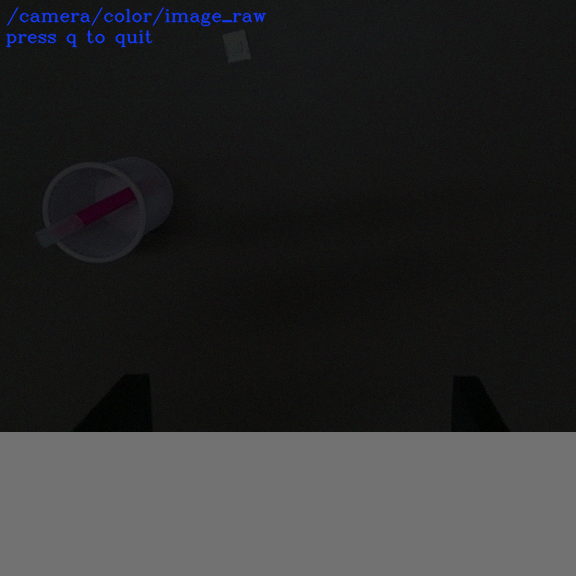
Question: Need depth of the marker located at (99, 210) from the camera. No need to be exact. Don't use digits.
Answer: Nineteen inches

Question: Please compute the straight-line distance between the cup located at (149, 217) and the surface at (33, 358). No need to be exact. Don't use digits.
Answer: Ten inches

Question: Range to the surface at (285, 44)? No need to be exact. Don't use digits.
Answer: Twenty inches

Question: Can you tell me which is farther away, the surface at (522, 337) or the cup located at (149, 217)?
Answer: The surface at (522, 337)

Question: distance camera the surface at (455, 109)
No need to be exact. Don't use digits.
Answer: Twenty inches

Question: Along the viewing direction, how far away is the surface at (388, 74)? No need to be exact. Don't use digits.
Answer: Twenty inches

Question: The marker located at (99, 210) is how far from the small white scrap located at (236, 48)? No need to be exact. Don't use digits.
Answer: Eight inches

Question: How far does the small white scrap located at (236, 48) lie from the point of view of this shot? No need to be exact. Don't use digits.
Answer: Twenty inches

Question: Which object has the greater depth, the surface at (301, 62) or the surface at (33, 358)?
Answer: The surface at (33, 358)

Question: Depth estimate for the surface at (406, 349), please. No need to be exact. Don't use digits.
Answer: Twenty-three inches

